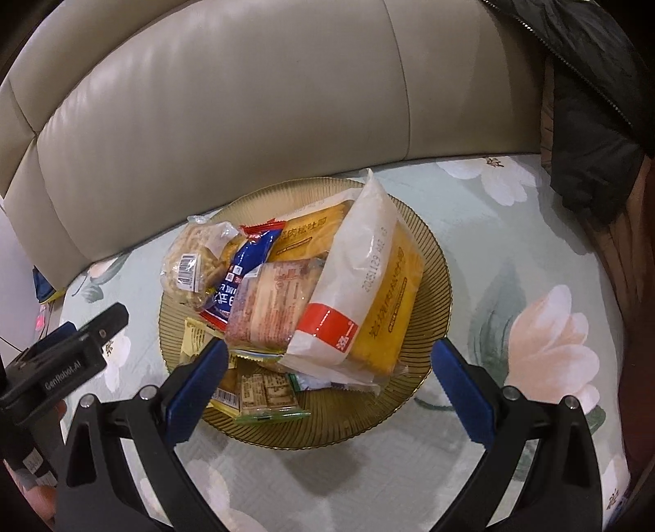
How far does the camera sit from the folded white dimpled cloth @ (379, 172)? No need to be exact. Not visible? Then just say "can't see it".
can't see it
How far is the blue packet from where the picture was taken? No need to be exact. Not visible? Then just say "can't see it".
225 mm
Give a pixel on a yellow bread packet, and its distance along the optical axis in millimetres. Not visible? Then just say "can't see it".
(393, 295), 181 mm
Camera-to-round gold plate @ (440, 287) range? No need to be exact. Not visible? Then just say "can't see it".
196 mm
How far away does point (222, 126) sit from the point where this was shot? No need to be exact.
247 mm
